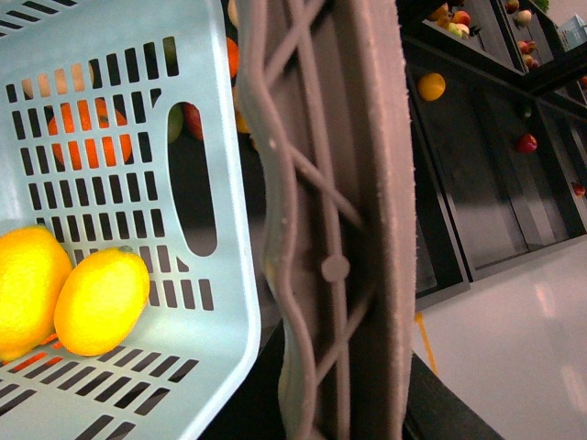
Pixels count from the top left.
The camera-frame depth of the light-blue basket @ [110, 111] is 26.0 centimeters.
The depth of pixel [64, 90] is 26.6 centimeters.
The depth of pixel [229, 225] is 23.4 centimeters.
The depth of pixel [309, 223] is 7.1 centimeters.
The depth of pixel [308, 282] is 7.1 centimeters.
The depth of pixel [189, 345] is 25.7 centimeters.
